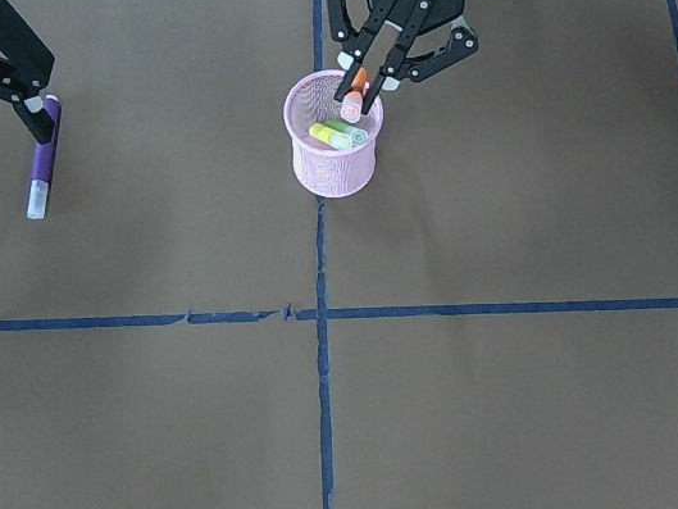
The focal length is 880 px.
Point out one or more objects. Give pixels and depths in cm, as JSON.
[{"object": "yellow highlighter pen", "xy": [341, 141], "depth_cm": 79.2}]
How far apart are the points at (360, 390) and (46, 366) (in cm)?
28.7
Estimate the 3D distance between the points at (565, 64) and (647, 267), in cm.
24.1
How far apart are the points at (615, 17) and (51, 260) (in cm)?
65.1
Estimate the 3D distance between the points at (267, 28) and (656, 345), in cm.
52.0
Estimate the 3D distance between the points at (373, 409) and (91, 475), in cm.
25.2
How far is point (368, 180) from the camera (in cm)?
88.9
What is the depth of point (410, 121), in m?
0.923
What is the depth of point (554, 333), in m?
0.838
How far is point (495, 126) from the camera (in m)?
0.926
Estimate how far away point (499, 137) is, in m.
0.922
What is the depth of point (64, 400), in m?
0.791
